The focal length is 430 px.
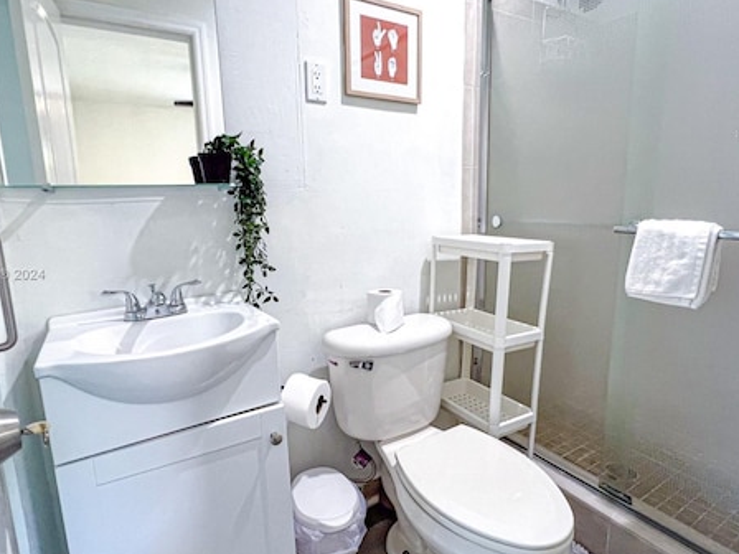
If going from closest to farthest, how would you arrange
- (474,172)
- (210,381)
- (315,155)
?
(210,381) → (315,155) → (474,172)

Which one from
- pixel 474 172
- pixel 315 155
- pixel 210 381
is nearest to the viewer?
pixel 210 381

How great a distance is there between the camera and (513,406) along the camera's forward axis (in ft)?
5.13

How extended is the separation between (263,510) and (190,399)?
340 mm

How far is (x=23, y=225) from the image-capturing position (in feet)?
3.15

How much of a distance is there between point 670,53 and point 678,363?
90cm

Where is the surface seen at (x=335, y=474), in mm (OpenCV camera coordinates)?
(-105, 609, 1336)

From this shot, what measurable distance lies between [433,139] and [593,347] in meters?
0.91

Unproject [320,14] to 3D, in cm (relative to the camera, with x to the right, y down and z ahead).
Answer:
(-14, -77, 126)

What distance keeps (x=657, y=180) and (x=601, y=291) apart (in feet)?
1.23

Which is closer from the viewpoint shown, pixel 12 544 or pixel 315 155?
pixel 12 544

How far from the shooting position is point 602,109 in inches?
54.1

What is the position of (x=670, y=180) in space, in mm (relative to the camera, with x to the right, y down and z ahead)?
(857, -275, 1246)

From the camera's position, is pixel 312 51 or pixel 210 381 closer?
pixel 210 381

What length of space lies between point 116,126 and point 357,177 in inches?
26.6

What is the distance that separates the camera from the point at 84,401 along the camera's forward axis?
80 centimetres

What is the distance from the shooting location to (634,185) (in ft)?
4.31

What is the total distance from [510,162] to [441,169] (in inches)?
10.6

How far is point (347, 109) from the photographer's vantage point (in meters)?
1.34

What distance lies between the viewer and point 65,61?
985mm

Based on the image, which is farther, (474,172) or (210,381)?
(474,172)

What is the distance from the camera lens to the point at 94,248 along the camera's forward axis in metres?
1.03

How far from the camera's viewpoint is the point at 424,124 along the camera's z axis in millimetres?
1501
